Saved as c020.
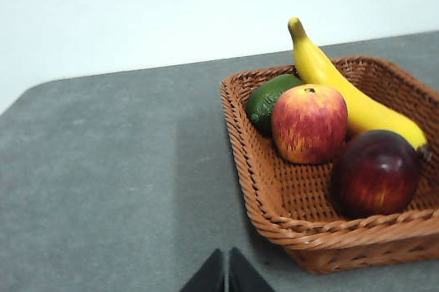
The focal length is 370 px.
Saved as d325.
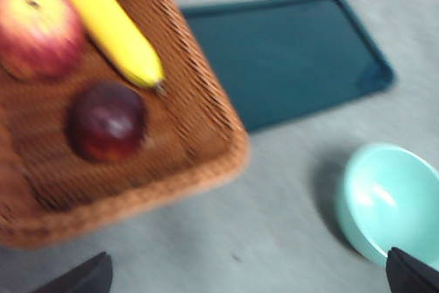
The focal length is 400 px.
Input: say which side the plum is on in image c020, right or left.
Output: Right.
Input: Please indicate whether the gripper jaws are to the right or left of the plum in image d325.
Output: Right.
